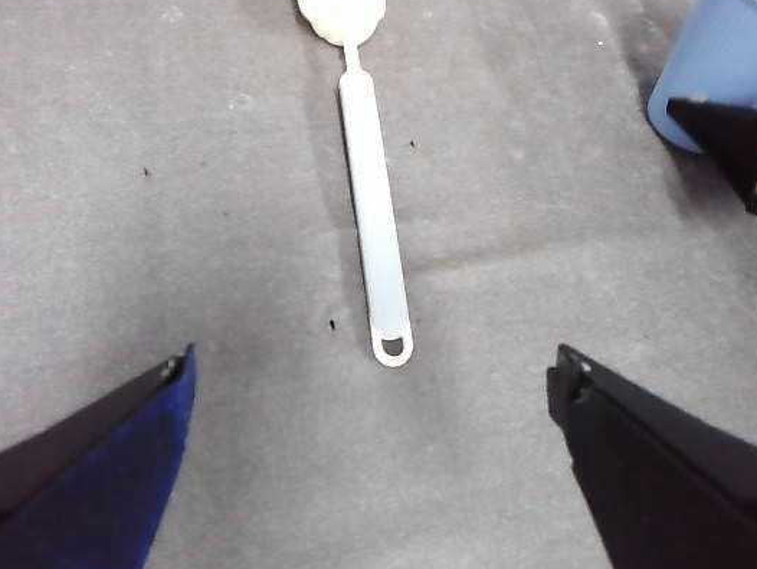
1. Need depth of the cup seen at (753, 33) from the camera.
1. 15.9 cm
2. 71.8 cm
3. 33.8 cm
3. 33.8 cm
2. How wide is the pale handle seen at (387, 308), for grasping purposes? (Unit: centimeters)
1.8 cm
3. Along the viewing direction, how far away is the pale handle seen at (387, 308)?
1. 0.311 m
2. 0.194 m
1. 0.311 m
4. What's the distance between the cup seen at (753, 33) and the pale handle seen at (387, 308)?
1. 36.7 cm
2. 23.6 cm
2. 23.6 cm
